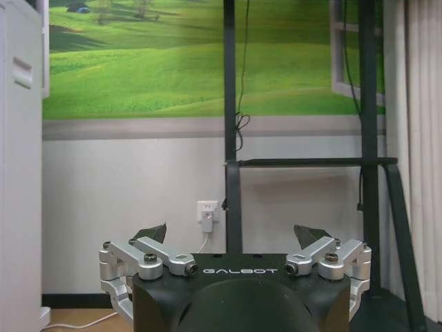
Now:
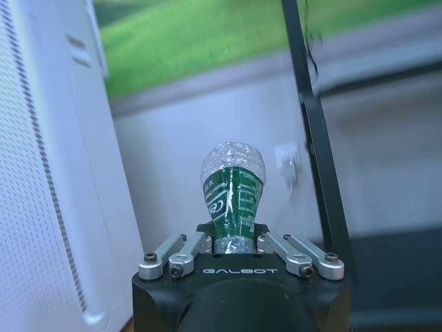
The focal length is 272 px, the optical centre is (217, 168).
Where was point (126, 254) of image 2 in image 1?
[18, 288]
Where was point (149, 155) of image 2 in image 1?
[72, 184]
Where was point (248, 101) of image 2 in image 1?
[182, 154]
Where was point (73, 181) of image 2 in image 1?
out of view
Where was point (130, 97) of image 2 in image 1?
[67, 122]
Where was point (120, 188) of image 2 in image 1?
[31, 215]
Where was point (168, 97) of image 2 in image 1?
[107, 132]
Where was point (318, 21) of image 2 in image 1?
[251, 102]
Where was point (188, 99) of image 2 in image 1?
[125, 139]
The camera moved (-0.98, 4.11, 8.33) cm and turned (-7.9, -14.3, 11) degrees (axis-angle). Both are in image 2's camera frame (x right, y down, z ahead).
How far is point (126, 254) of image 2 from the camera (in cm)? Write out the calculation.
Match in image 1: (18, 288)
Lens distortion: small
With the camera's turn undone = (18, 288) rotated by (7.9, 14.3, -11) degrees = (132, 258)
Parallax in x = 132 − 126 = 6 px, too small to triangulate
Depth by eye ≈ 81.8 cm
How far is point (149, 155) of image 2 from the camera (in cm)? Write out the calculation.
Match in image 1: (72, 184)
Lens distortion: small
With the camera's turn undone = (72, 184) rotated by (7.9, 14.3, -11) degrees = (152, 165)
Parallax in y = 165 − 155 = 10 px
Pixels from centre = 165 − 168 = -3 px
Depth = (focal length × move down − pixels from centre × move ahead) ÷ parallax = (272 × 4.11 − (-3) × 8.33) ÷ 10 = (1117.92 − (-24.99)) ÷ 10 = 1142.91 ÷ 10 = 114.3 cm
